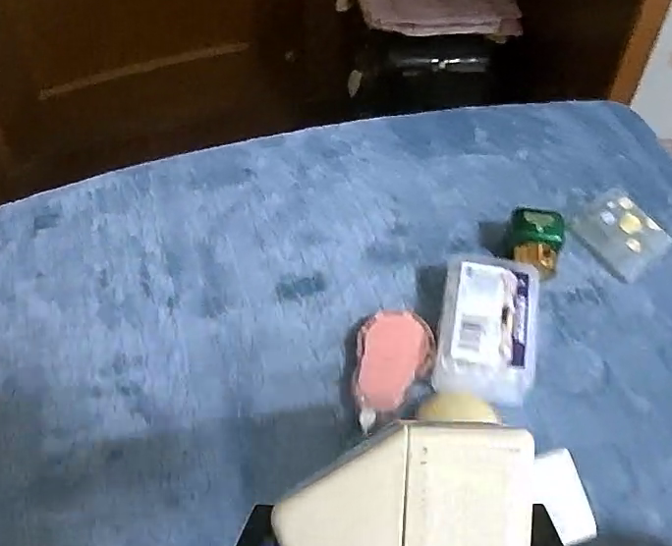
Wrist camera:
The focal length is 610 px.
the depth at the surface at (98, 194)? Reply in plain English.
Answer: The distance between the lens and the surface at (98, 194) is 46.3 cm.
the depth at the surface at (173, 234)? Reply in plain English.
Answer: The distance between the lens and the surface at (173, 234) is 43.6 cm.
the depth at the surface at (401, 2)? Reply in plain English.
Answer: The distance between the lens and the surface at (401, 2) is 95.8 cm.
